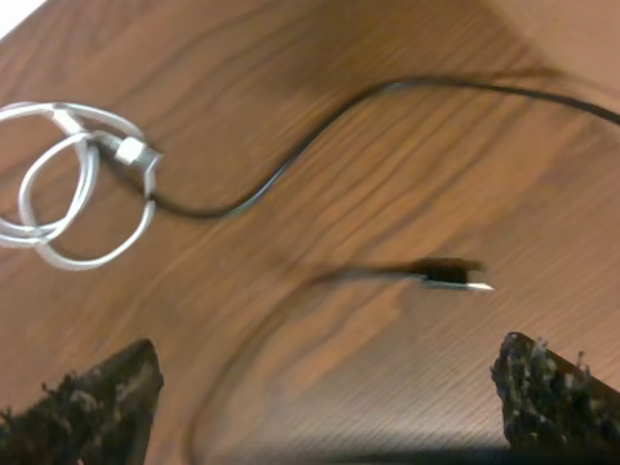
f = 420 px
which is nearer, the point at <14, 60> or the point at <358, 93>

point at <358, 93>

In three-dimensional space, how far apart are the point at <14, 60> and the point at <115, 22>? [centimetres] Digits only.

8.9

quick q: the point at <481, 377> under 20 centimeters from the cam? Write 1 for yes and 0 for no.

0

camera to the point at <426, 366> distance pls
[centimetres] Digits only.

27.0

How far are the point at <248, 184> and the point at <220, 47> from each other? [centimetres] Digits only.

10.5

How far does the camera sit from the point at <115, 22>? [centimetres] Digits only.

32.3

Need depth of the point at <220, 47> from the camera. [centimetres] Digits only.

30.8

